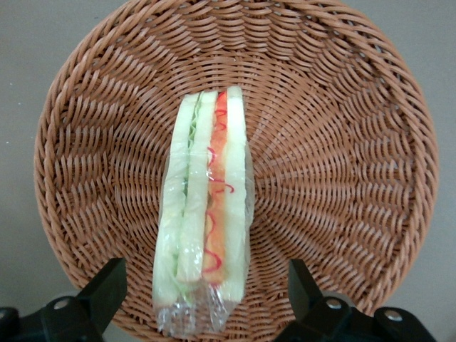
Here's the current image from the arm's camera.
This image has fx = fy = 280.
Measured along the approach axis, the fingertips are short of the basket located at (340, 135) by 8.0 centimeters.
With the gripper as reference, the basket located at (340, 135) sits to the right.
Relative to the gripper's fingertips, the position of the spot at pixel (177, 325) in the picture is lower.
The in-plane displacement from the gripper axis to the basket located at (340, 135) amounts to 10.6 centimeters to the right and 7.3 centimeters up.
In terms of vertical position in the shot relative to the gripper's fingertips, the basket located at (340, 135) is further up.
